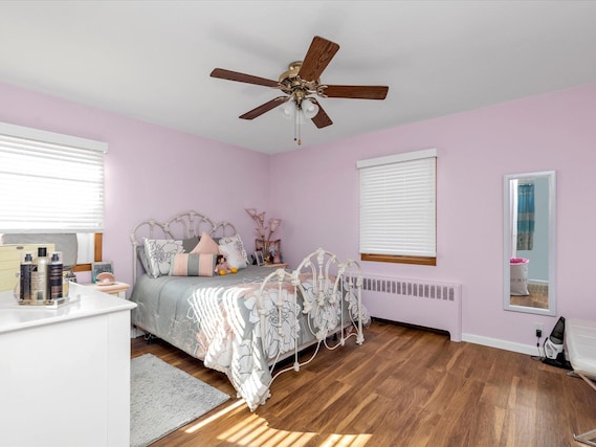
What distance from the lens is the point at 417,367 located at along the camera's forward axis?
2575mm

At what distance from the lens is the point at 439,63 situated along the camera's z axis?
7.38ft

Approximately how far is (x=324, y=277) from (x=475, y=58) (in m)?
2.15

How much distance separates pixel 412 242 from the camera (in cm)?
358

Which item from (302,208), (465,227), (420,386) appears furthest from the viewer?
(302,208)

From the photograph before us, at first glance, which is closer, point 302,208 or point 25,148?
point 25,148

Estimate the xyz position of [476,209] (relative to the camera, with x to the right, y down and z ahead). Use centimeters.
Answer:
(191, -14, 313)

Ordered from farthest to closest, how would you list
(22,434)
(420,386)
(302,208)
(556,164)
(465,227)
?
(302,208) > (465,227) > (556,164) > (420,386) > (22,434)

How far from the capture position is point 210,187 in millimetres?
4291

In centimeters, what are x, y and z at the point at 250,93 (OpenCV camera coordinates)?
(-43, -120, 279)

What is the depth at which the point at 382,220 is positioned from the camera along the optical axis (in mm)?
3823

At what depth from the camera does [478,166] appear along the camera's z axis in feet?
10.2

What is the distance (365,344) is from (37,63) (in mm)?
3752

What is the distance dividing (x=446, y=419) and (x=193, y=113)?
3.55 m

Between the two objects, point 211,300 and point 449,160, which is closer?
point 211,300

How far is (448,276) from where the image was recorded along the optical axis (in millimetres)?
3310

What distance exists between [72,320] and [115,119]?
2.90 m

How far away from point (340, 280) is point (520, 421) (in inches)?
67.8

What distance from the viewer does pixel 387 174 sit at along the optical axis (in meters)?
3.78

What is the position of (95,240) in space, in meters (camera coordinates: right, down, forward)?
(-2.14, 0.18, 3.29)

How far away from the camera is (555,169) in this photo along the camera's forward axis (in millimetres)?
2688

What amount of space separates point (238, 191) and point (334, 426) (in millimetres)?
3510

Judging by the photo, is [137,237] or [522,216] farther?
[137,237]
